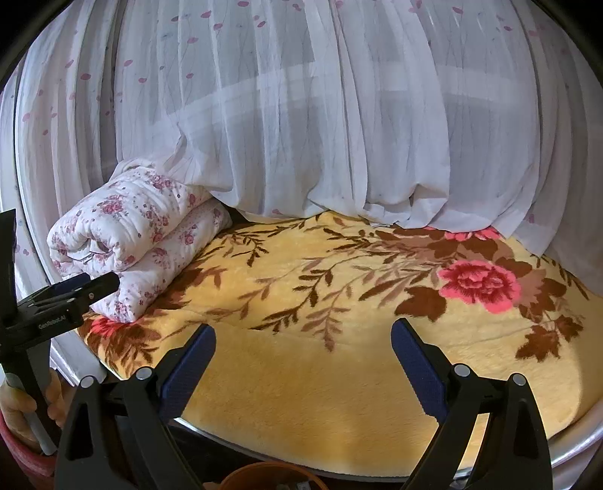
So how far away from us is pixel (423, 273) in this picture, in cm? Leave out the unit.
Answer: 44.2
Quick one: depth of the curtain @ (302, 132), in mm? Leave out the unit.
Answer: 577
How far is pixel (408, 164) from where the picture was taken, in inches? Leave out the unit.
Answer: 20.9
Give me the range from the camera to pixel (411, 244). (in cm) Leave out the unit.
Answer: 55.1
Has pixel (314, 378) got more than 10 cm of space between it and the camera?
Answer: yes
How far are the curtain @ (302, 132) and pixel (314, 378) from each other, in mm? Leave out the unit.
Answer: 597
